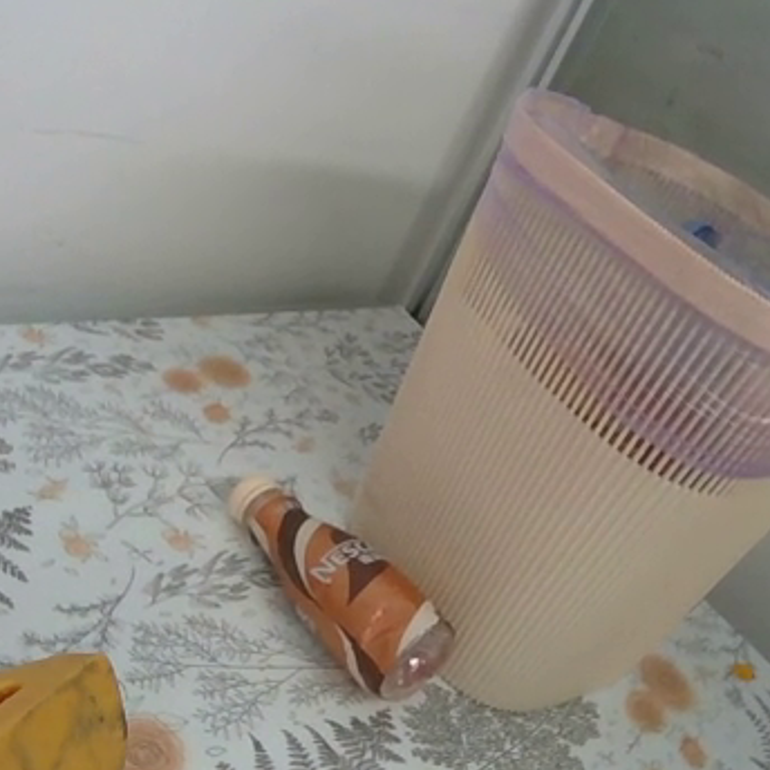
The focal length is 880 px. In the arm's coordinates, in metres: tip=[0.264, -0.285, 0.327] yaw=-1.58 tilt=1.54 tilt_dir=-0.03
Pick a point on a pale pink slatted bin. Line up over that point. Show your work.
Pale pink slatted bin: pixel (614, 410)
Where the gripper would land: below the image
Offset right in the image ≈ 0.116 m
Offset up in the image ≈ 0.300 m
Image right, in the arm's axes = (cos(yaw), sin(yaw)) = (cos(-1.58), sin(-1.58)) = (-0.009, -1.000)
Image up, in the arm's axes = (-sin(yaw), cos(yaw)) = (1.000, -0.009)
Move = offset right · image right + offset up · image up = 0.116 · (-0.009, -1.000) + 0.300 · (1.000, -0.009) = (0.299, -0.119) m
Target = tip + move = (0.264, -0.285) + (0.299, -0.119) = (0.563, -0.404) m
Length of the move = √(0.299² + (-0.119)²) = 0.322 m
Lined up to begin with (within 0.02 m)? 0.322 ≥ 0.02, so no
